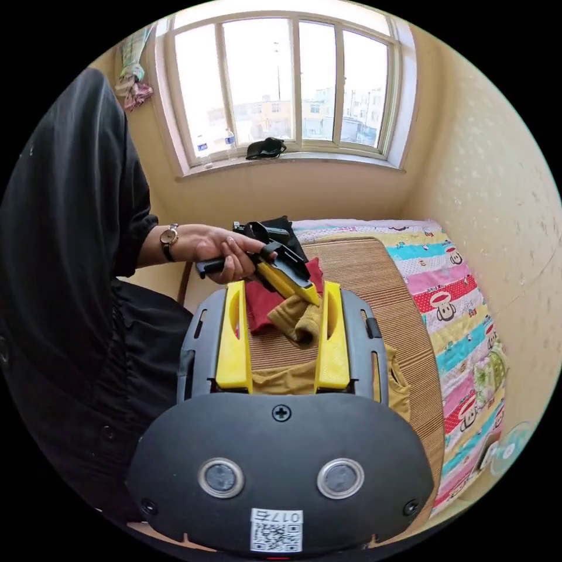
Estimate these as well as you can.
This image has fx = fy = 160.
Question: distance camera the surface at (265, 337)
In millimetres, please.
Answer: 737 millimetres.

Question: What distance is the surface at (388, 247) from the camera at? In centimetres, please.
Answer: 104.0 centimetres.

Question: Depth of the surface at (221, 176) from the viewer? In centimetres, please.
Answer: 128.5 centimetres.

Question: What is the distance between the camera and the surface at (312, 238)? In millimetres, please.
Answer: 1087 millimetres.

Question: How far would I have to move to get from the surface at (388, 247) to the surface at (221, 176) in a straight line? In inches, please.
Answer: 61.1 inches.

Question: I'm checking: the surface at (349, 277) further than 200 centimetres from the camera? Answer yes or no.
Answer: No.

